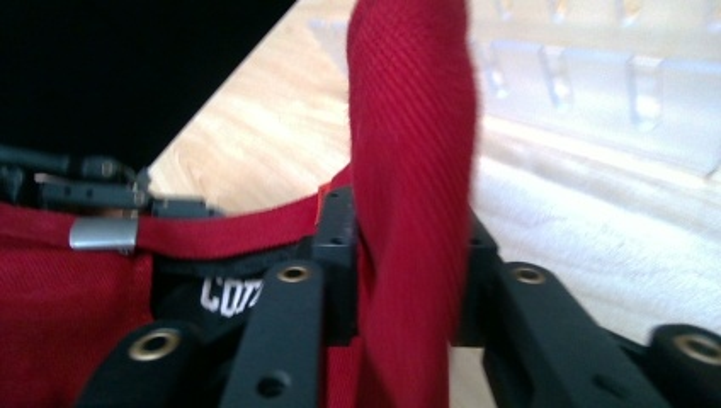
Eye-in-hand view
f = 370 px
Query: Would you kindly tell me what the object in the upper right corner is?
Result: It looks like a clear plastic tray or container with ridged sides.
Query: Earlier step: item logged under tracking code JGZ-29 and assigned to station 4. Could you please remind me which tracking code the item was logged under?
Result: JGZ-29
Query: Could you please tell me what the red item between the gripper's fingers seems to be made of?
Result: Woven fabric
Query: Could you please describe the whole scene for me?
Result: A black gripper is holding up a fold of red cloth, with more of the red item at the lower left, where a small silver piece and a black patch with white lettering can be seen. Behind it are a light wood-look surface, a whitish sheet and a clear ridged container. The upper left of the view is very dark.
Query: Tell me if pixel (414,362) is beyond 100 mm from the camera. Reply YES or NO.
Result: NO
